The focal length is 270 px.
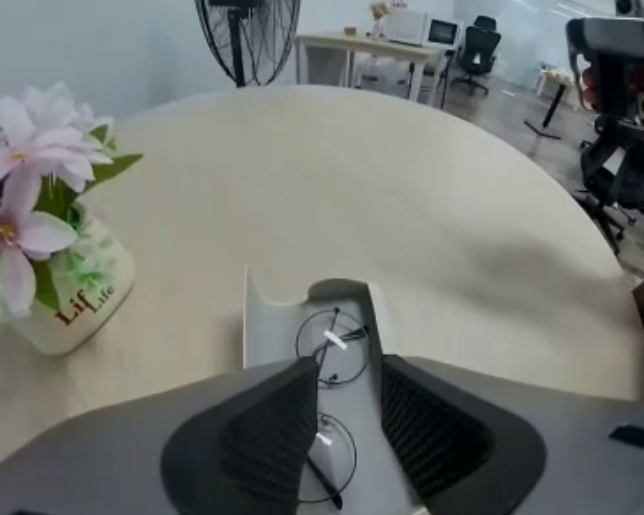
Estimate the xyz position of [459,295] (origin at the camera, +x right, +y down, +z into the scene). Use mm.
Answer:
(126, 38, 229)

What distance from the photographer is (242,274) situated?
0.810ft

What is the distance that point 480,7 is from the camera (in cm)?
340.5

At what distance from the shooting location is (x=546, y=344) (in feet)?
0.619

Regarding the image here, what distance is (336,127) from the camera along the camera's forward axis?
1.560 feet

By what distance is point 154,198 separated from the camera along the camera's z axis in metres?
0.325

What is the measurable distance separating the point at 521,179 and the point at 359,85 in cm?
310.4

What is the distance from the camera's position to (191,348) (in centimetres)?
19.8

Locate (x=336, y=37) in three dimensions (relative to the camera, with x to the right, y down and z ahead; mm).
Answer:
(79, -1631, 1589)

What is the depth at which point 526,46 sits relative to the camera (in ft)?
10.740

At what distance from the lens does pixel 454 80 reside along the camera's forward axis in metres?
3.344

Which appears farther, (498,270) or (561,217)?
(561,217)

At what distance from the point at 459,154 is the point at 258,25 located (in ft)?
3.078

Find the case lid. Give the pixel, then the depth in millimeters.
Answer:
[272,314], 209 millimeters

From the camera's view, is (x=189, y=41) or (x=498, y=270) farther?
(x=189, y=41)

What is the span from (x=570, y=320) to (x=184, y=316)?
36.0 cm

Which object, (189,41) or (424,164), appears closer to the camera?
(424,164)

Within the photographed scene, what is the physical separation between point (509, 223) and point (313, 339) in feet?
0.938
